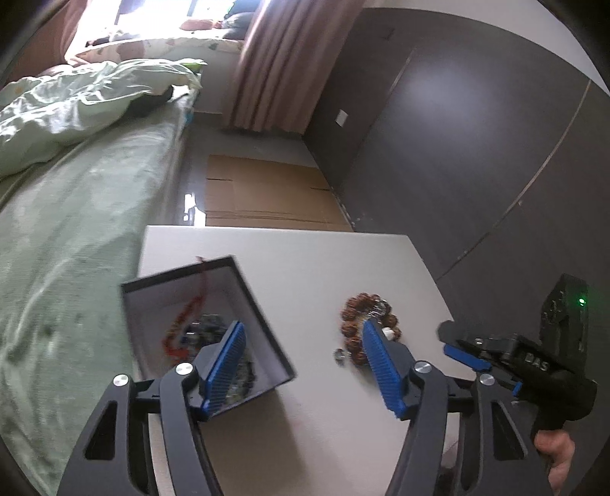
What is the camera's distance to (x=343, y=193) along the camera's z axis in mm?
1221

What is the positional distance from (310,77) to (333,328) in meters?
1.564

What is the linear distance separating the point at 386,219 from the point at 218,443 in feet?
3.159

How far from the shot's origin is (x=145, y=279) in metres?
0.153

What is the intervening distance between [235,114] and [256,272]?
57.70 inches

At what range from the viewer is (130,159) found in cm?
31.3

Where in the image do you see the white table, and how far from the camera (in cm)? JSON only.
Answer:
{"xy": [305, 267], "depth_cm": 30.2}

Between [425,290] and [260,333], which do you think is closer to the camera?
[260,333]

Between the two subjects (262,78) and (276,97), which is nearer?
(262,78)

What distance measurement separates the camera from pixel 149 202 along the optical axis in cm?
30.3

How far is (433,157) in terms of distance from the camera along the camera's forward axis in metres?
0.696

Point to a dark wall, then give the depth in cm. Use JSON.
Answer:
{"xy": [477, 134], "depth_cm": 51.7}

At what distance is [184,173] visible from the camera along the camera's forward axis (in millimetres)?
993

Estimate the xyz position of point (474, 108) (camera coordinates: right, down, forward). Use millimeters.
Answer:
(560, -504, 496)

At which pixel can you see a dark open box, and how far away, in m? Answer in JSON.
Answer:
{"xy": [244, 305], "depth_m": 0.196}

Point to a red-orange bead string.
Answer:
(179, 322)

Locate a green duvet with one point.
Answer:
(69, 115)

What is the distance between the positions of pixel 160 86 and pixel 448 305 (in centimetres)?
110.4

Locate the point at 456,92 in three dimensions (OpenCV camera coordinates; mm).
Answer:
(539, -597, 536)

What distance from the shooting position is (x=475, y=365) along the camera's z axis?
0.402ft

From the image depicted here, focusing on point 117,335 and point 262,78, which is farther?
point 262,78

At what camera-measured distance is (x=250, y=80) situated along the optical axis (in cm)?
108.2
